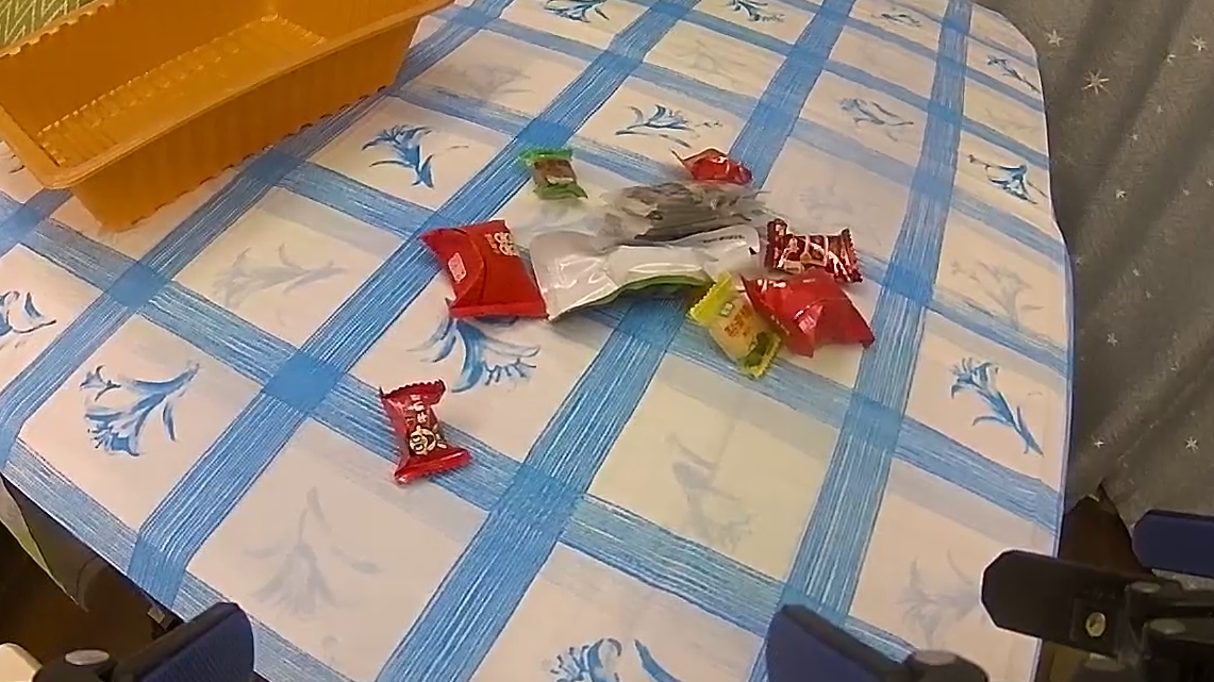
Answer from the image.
Query: A gripper sweeps horizontally across the image from the left edge to the right edge. Which does it pass first, the red snack packet at 492,280 or the small red candy at 811,309?
Result: the red snack packet
Query: Which way should the small red candy at 811,309 slide to get closer to the centre of the photo, right or left?
Result: left
